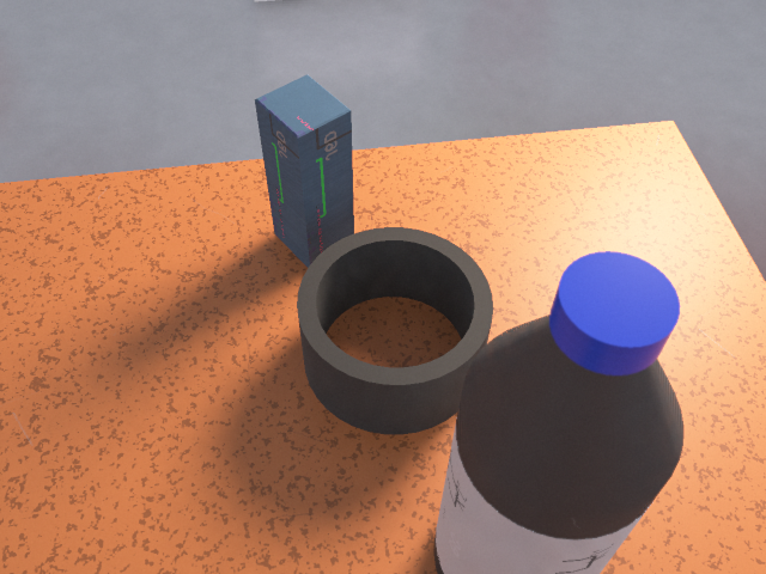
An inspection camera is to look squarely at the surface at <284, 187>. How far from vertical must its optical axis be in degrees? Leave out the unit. 90
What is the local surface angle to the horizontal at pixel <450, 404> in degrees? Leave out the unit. 90
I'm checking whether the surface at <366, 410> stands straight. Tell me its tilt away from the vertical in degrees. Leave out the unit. 0
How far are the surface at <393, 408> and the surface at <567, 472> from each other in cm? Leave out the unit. 15.2
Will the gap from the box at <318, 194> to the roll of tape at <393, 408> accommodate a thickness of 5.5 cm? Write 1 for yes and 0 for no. 0
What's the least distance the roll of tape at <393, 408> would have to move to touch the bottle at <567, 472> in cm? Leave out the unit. 3.6
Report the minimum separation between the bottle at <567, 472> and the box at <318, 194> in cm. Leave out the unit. 15.4
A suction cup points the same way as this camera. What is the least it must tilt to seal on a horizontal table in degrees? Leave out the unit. 38
